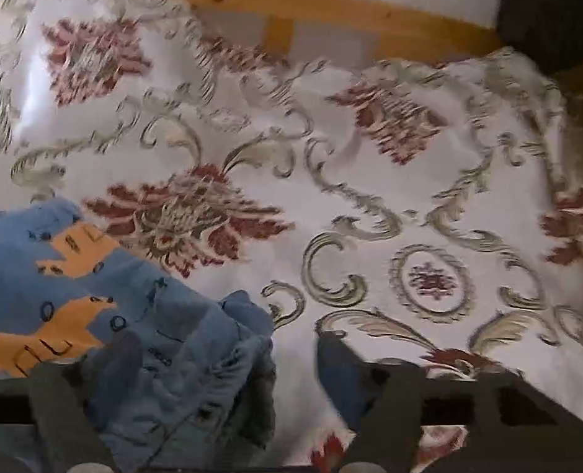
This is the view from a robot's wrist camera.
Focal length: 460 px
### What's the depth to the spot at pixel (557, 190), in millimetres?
It's 388mm away.

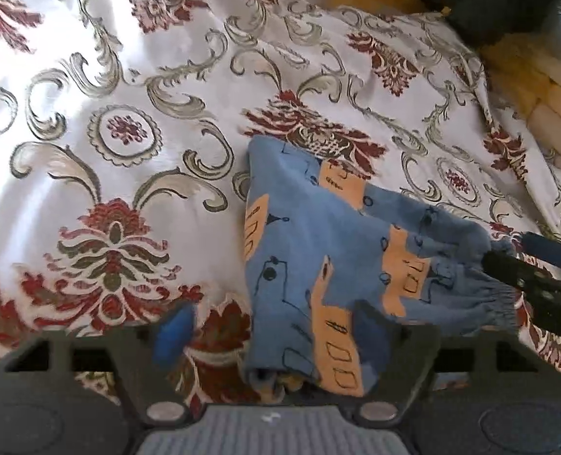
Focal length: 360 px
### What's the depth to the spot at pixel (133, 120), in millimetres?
It's 281mm away.

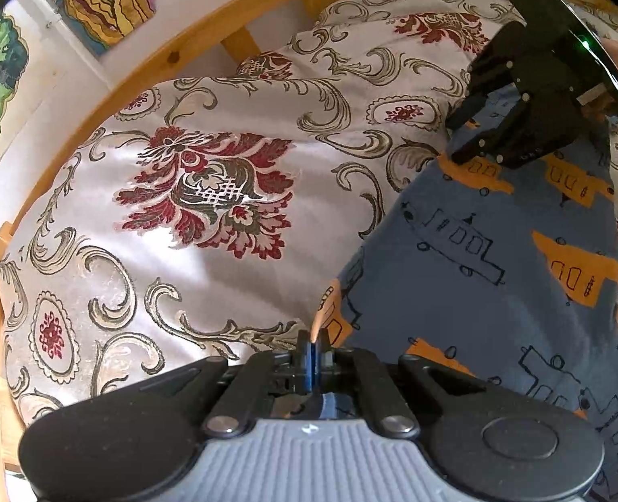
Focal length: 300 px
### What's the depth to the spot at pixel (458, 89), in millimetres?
It's 266mm away.

